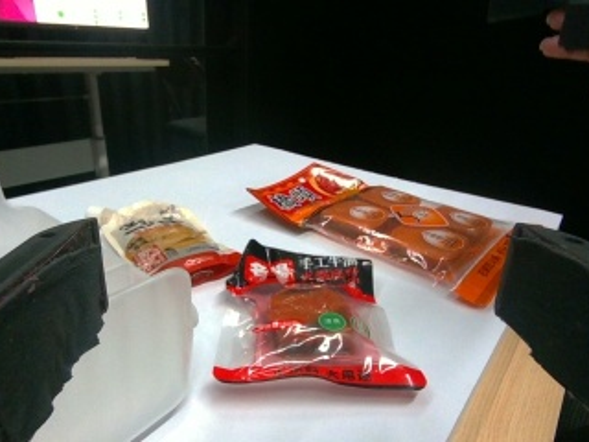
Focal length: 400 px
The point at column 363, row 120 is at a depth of 137 cm.
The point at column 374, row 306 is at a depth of 30 cm.
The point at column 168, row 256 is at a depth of 32 cm.
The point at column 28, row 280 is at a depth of 6 cm.
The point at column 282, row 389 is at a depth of 23 cm.
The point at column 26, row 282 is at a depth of 6 cm.
